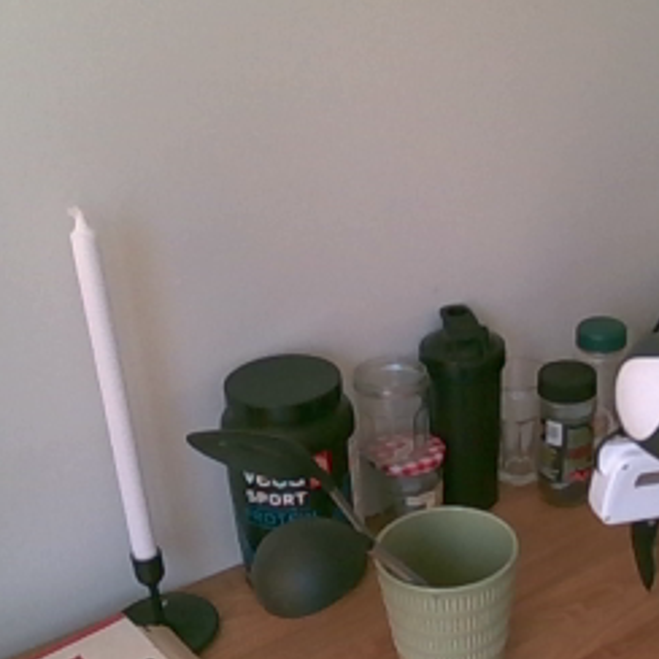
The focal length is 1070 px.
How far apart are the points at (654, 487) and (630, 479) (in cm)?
2.9
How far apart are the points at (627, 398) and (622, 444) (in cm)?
14.4
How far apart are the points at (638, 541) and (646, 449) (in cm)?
21.9
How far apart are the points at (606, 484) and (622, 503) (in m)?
0.026
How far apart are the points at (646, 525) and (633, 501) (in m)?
0.043
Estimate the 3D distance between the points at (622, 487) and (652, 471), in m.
0.031
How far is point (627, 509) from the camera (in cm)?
97.7
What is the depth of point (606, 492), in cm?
96.2
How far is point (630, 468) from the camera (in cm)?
95.2
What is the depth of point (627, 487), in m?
0.964
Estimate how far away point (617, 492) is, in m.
0.963
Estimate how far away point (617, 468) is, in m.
0.949
